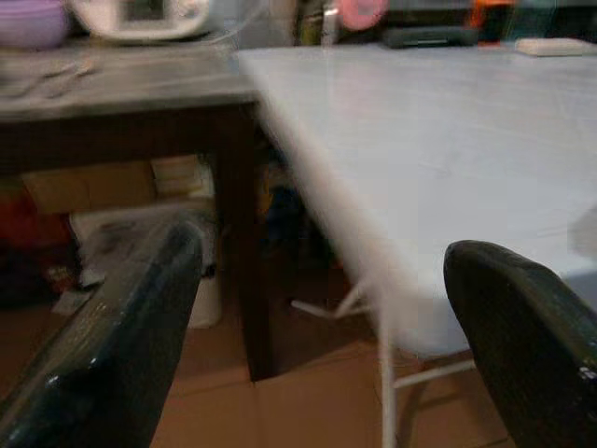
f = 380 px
The distance between the camera and the spot at (427, 192) comes out to 25.1cm.
Measured from the camera, the spot at (381, 283) is 20.4cm away.
The spot at (507, 16) lies at a distance from the spot at (356, 131) of about 69.1cm.
